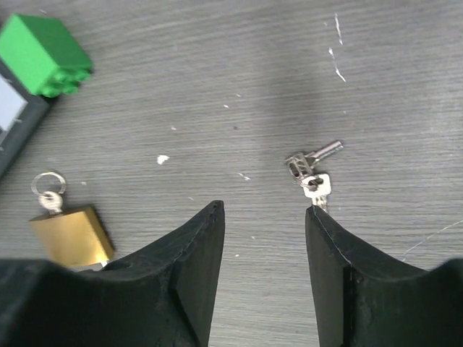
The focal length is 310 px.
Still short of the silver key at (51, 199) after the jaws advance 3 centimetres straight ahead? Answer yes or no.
Yes
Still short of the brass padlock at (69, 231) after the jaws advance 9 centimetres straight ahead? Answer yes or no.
No
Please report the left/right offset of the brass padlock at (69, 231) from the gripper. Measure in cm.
left by 16.9
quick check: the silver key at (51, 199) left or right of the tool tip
left
